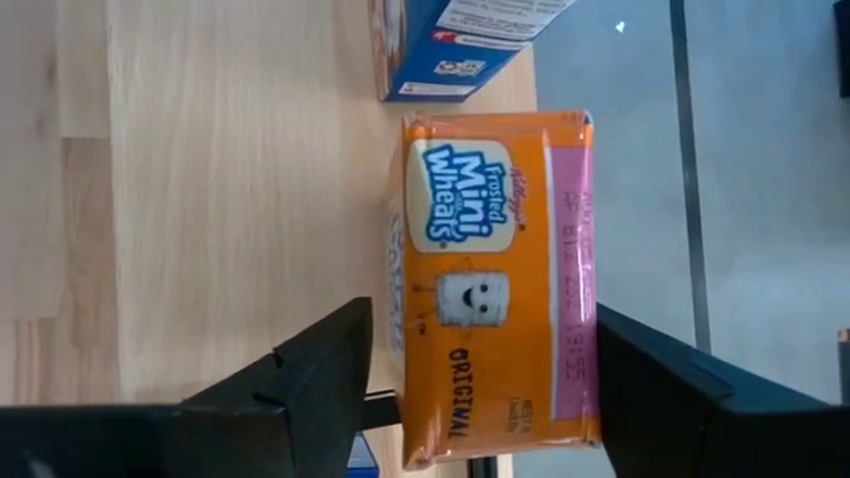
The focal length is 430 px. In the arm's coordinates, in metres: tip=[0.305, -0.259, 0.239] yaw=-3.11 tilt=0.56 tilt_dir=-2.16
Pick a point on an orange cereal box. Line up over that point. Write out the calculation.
Orange cereal box: pixel (492, 299)
Where the gripper would land: (474, 313)
Error right in the picture ≈ -0.008 m (as if seen from straight overhead; perspective puts the point's pixel right of the landing spot)
Error up in the picture ≈ 0.005 m
Picture right, in the arm's axes = (cos(yaw), sin(yaw)) = (cos(-3.11), sin(-3.11)) = (-1.000, -0.032)
Picture up, in the arm's axes = (-sin(yaw), cos(yaw)) = (0.032, -1.000)
Move = error right × picture right + error up × picture up = -0.008 × (-1.000, -0.032) + 0.005 × (0.032, -1.000) = (0.008, -0.005) m
Goal = tip + move = (0.305, -0.259) + (0.008, -0.005) = (0.313, -0.264) m
Distance to move = √(0.008² + (-0.005)²) = 0.009 m
Lined up to begin with (within 0.02 m)? 0.009 < 0.02, so yes
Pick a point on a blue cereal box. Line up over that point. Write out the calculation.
Blue cereal box: pixel (446, 41)
Where the gripper would land: (474, 313)
Error right in the picture ≈ 0.004 m
Error up in the picture ≈ 0.088 m
Picture right, in the arm's axes = (cos(yaw), sin(yaw)) = (cos(-3.11), sin(-3.11)) = (-1.000, -0.032)
Picture up, in the arm's axes = (-sin(yaw), cos(yaw)) = (0.032, -1.000)
Move = error right × picture right + error up × picture up = 0.004 × (-1.000, -0.032) + 0.088 × (0.032, -1.000) = (-0.001, -0.088) m
Goal = tip + move = (0.305, -0.259) + (-0.001, -0.088) = (0.304, -0.347) m
Distance to move = √((-0.001)² + (-0.088)²) = 0.088 m
Lined up to begin with (within 0.02 m)? 0.088 ≥ 0.02, so no
